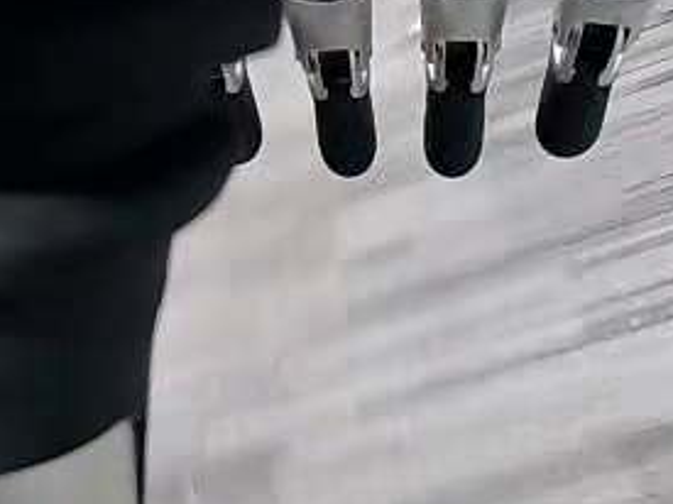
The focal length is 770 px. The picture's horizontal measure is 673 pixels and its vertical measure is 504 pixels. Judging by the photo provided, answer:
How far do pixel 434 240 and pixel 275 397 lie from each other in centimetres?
23.6

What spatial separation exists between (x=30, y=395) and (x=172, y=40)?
0.129 feet

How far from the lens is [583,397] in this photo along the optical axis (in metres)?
0.649

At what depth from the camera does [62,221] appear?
0.068 m

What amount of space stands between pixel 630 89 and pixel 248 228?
46.3cm

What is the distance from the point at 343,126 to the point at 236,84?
0.092 feet

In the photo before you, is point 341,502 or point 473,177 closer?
point 341,502

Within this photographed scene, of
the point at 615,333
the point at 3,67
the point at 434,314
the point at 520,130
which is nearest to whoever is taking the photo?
the point at 3,67

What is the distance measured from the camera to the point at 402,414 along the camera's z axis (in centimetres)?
71.2

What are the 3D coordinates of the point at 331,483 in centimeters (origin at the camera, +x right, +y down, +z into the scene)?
(-0.5, 21.6, 70.0)

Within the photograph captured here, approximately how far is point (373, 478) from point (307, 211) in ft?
1.173

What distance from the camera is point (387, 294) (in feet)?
2.636

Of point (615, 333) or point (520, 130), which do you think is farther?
point (520, 130)

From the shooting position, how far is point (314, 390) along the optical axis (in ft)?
2.522

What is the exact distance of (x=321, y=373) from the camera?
0.778 meters

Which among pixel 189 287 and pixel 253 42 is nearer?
pixel 253 42

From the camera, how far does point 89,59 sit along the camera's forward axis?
0.063 meters

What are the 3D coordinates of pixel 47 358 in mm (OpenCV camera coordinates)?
(-29, 11, 78)

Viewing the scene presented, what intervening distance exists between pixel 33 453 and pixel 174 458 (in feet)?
2.454

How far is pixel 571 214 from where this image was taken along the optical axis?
0.769 meters

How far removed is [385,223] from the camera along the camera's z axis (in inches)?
34.00

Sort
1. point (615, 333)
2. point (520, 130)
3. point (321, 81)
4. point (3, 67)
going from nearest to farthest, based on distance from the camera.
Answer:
point (3, 67)
point (321, 81)
point (615, 333)
point (520, 130)

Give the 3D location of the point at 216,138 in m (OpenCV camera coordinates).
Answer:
(-0.012, -0.011, 0.078)
